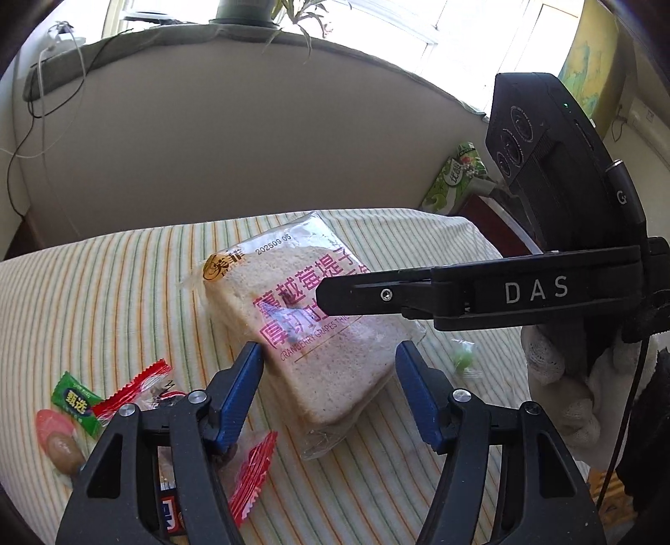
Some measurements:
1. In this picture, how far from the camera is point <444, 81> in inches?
46.2 in
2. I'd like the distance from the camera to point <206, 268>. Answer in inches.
5.2 in
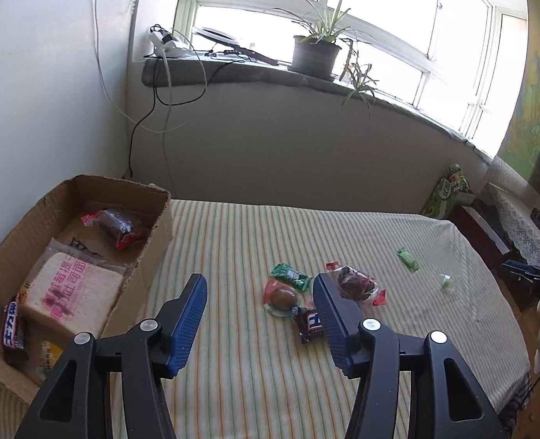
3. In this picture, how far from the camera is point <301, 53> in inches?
21.5 in
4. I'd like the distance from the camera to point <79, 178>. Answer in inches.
9.5 in
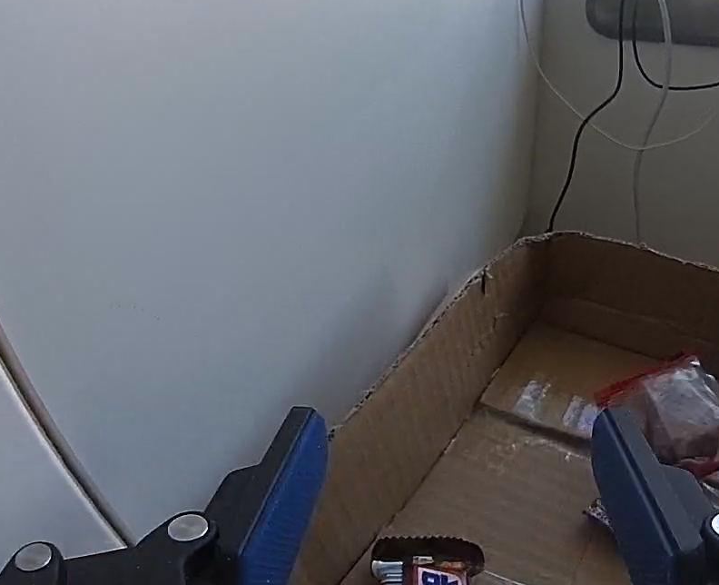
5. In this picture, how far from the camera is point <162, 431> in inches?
6.1 in
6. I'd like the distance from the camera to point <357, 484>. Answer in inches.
7.7 in
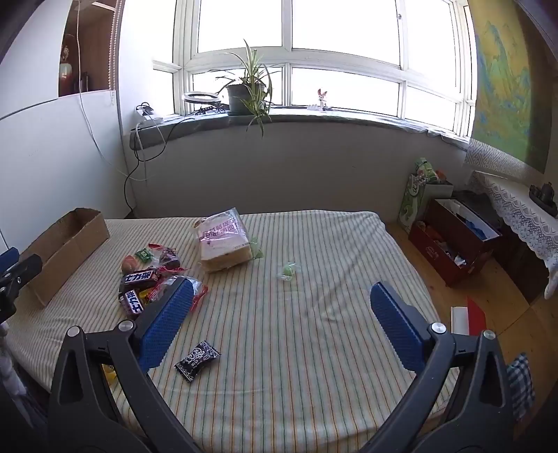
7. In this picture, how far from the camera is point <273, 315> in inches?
9.8 in
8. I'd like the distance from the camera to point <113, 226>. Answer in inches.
16.5 in
